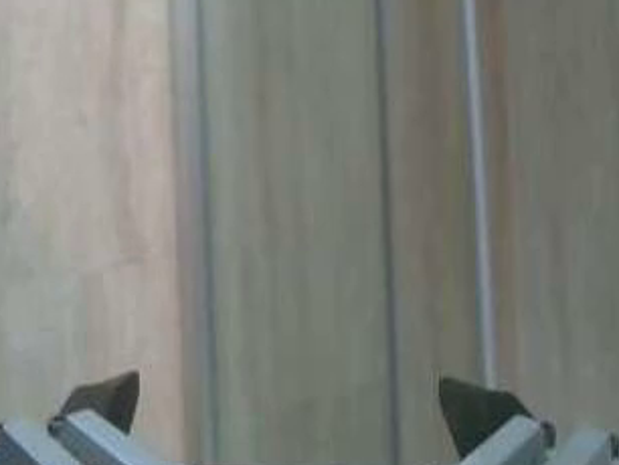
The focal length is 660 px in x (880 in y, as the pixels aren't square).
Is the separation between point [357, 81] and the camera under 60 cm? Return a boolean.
false
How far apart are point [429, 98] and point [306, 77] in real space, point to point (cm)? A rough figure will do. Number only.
17
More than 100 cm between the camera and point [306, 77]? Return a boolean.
false
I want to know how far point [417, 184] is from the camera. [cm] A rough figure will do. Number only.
68
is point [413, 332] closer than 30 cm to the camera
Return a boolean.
false
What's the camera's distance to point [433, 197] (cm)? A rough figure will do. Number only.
67
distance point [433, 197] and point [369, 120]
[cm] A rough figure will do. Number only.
9
